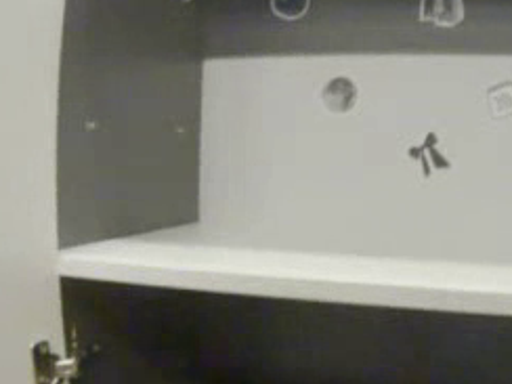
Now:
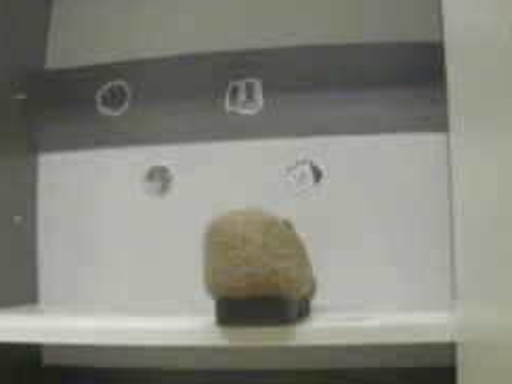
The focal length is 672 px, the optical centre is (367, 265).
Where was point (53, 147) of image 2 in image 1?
[222, 52]
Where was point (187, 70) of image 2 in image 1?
out of view
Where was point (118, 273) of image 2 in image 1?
[292, 195]
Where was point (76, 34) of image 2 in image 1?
out of view
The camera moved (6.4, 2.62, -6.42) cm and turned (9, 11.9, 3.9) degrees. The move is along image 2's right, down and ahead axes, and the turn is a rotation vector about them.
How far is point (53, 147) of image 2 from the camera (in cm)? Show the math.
In image 1: (222, 52)
Lens distortion: too large to triangulate
Depth by eye ~ 75.2 cm
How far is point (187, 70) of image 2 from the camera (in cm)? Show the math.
In image 1: out of view, so can't triangulate
Depth by eye ~ 74.7 cm
